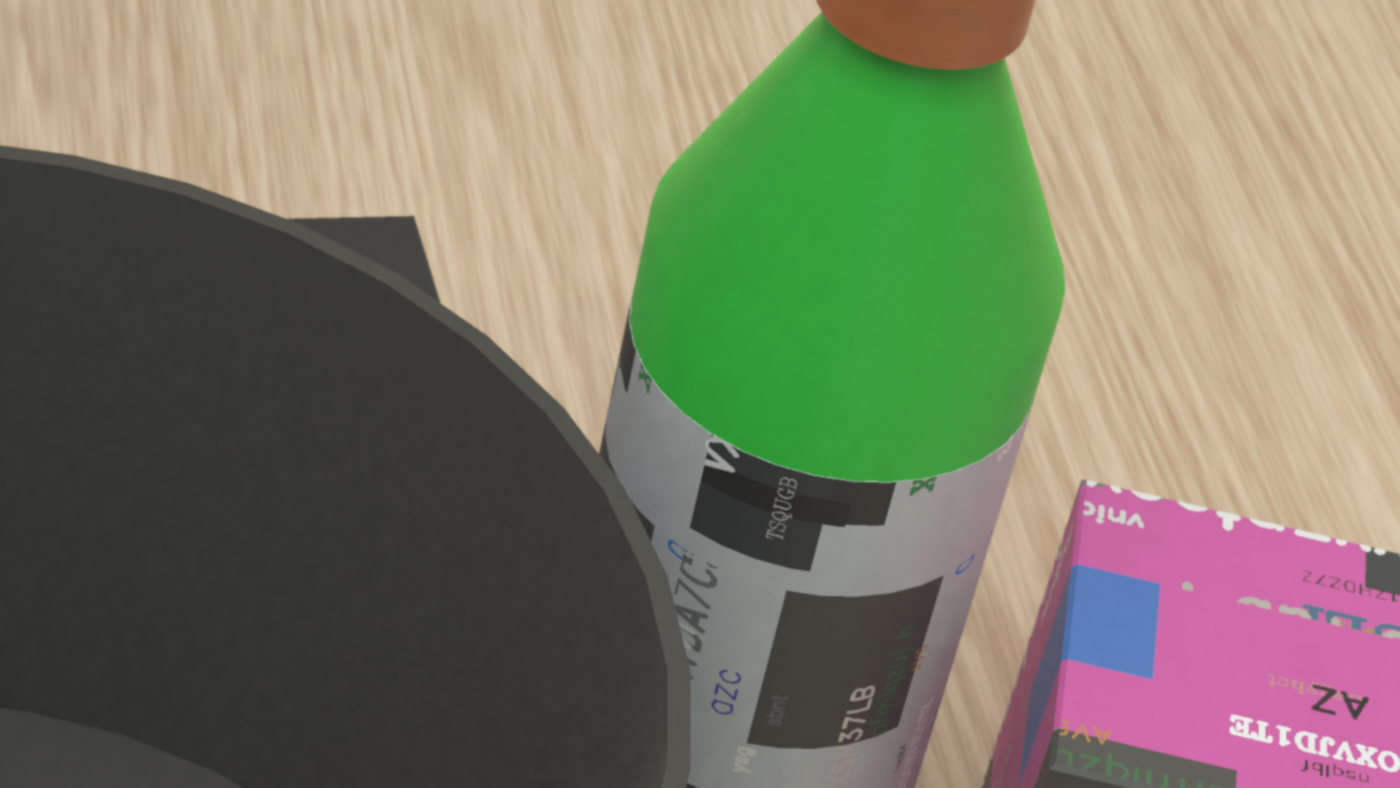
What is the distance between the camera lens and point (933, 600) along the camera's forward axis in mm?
525

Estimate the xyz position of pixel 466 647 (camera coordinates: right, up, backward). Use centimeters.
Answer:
(-3.5, -3.8, -52.5)

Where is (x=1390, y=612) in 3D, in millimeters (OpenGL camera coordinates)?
(108, -34, -554)

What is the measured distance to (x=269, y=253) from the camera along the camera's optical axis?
514 mm

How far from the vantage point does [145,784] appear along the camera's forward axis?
57.5 cm

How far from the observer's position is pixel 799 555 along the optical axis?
510 mm

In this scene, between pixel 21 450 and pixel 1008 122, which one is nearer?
pixel 1008 122

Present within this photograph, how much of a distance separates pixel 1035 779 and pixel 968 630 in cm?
11.4

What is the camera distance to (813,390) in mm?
491

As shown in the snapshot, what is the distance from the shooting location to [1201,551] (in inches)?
21.93

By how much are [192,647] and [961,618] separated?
124 mm

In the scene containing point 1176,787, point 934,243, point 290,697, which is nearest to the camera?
point 934,243

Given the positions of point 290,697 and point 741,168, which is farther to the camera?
point 290,697

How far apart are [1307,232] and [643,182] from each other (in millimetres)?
144

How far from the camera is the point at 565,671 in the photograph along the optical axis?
1.643 ft

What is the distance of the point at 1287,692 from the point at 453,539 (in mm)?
128

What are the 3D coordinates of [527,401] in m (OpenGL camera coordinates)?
(-0.024, -0.001, -0.494)

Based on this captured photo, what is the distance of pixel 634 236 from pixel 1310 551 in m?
0.20

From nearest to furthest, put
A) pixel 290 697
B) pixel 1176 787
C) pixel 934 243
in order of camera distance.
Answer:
pixel 934 243
pixel 1176 787
pixel 290 697

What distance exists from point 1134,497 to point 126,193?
167 millimetres

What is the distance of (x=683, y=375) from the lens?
1.648 ft

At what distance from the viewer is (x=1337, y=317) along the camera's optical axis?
735mm
